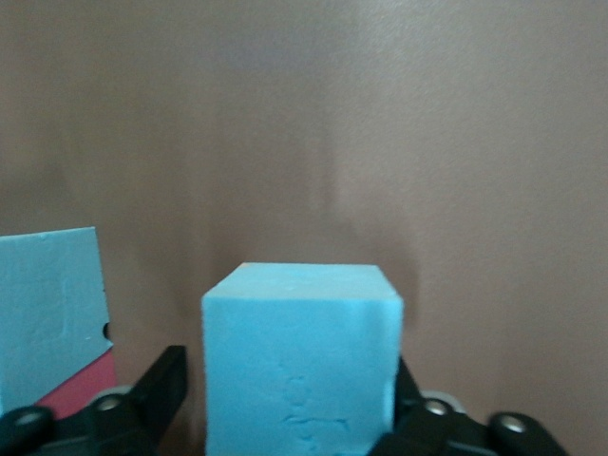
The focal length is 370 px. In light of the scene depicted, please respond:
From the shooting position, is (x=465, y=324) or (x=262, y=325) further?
(x=465, y=324)

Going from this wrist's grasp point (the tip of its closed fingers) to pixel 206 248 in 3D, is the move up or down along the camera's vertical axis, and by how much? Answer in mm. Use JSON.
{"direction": "up", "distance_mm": 55}

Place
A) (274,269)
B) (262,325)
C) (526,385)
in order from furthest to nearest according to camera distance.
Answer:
(526,385)
(274,269)
(262,325)

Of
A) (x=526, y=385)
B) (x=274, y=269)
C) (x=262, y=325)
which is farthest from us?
(x=526, y=385)

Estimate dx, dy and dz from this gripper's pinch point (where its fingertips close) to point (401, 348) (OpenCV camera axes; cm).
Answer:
(5.4, -0.8, 0.7)

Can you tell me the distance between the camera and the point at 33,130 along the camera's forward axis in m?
0.166

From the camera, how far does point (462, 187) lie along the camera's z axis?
0.163 metres

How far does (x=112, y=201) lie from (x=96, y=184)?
0.011m

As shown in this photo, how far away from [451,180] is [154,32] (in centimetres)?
14.6

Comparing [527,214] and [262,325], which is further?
[527,214]

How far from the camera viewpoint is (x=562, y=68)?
156 millimetres

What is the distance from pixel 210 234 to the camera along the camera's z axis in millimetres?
168

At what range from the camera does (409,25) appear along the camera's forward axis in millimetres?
156

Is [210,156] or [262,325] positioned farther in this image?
[210,156]

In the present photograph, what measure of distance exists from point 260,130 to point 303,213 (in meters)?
0.041

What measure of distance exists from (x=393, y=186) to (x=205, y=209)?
0.279 ft

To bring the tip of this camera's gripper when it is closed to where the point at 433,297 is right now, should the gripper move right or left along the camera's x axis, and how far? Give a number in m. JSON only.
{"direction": "right", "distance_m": 0.068}

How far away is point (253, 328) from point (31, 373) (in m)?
0.088

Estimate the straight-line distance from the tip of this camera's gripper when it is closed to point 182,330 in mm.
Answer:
52

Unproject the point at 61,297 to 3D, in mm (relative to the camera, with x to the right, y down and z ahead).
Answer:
(-98, 26, 145)

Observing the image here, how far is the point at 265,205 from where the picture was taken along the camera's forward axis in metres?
0.166

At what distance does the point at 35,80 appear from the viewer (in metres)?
0.163

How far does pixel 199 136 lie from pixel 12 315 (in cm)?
9.7

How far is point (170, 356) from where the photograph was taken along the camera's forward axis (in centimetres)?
14.0

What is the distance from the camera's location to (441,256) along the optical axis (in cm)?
16.6

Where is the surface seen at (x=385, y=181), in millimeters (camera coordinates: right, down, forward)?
(35, -22, 163)

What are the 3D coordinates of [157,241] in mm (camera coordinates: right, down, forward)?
(-69, 4, 169)
